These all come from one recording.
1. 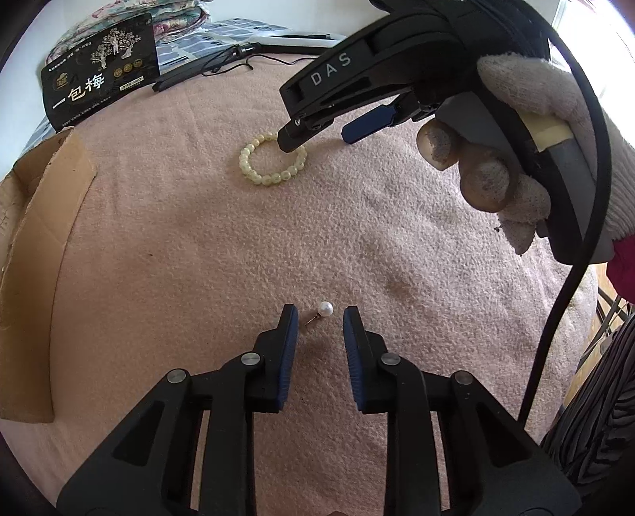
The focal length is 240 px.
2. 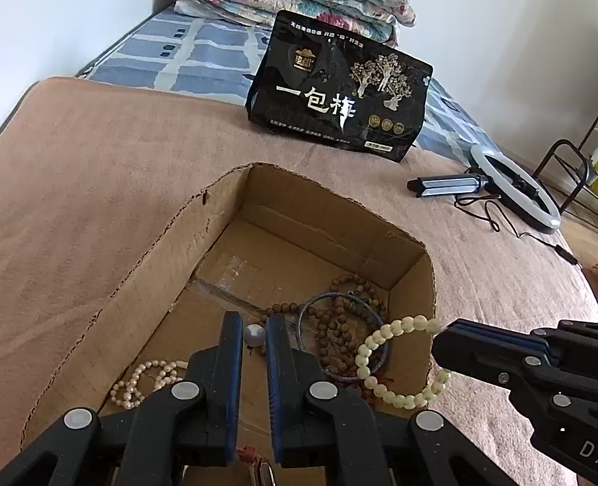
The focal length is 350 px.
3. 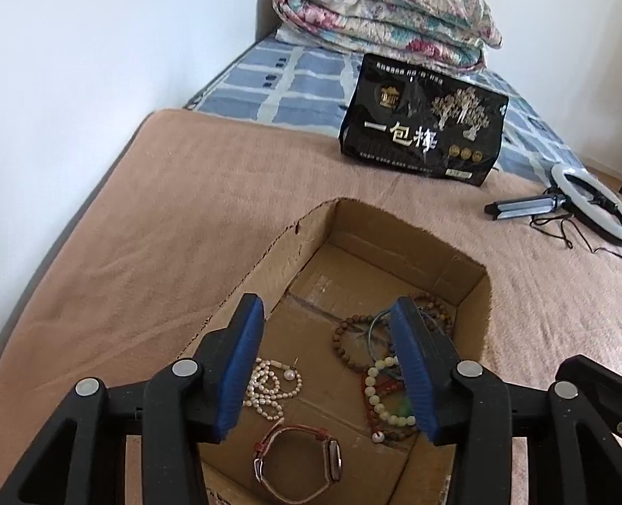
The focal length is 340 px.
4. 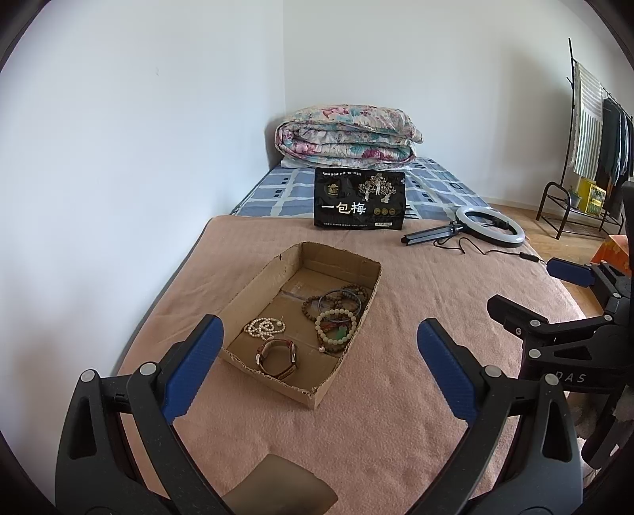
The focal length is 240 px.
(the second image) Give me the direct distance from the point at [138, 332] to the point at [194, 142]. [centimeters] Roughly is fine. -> 24 cm
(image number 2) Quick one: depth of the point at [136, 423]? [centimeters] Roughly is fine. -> 6 cm
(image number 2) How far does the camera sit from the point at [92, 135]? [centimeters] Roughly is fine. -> 31 cm
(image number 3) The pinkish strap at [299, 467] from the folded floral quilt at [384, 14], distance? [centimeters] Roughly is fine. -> 109 cm
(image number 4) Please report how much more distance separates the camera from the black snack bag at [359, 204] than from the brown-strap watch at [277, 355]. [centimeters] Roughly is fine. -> 28 cm
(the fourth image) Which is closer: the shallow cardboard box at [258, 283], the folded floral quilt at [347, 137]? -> The shallow cardboard box
